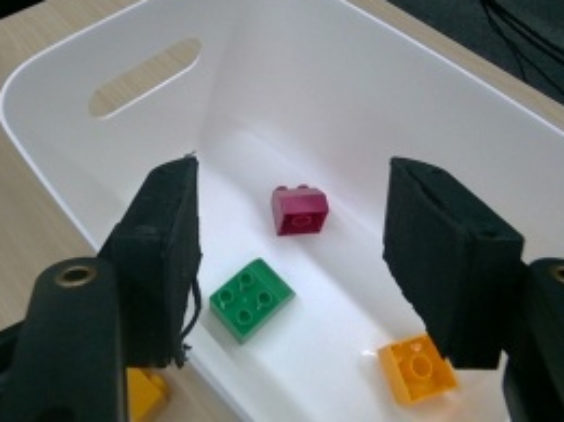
Input: What's the grasp width for the green brick @ column 251, row 299?
Output: About 0.043 m across.
Input: Which of the magenta brick @ column 299, row 208 and the orange brick @ column 418, row 366 is at the front, depth-wise?
Output: The orange brick.
Input: The green brick @ column 251, row 299 is how far from the camera?
Output: Roughly 0.286 m from the viewpoint.
